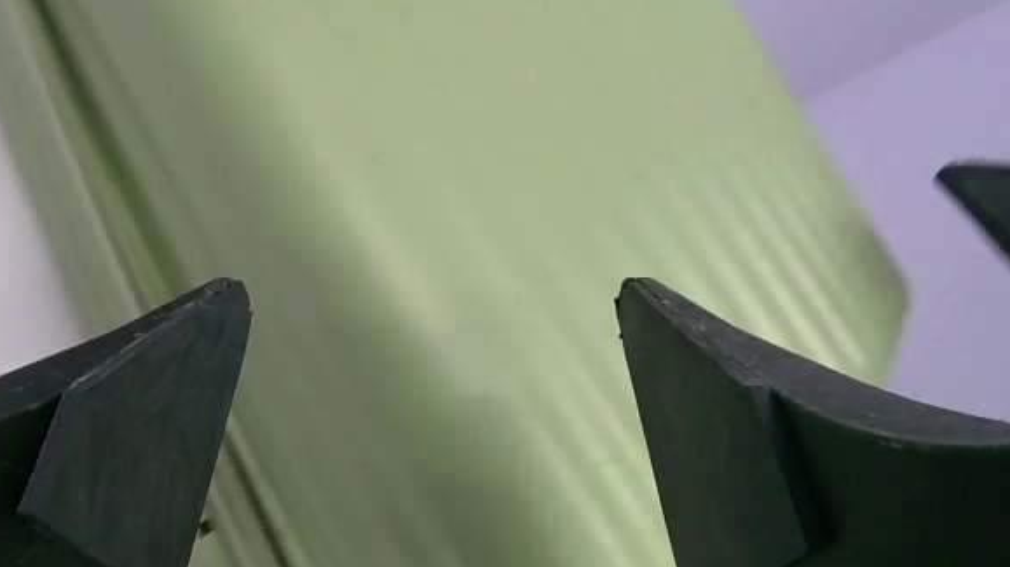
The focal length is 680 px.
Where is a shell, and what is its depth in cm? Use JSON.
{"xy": [421, 105], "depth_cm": 23.2}
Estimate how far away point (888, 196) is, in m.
0.834
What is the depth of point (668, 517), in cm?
12.2
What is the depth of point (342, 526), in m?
0.219
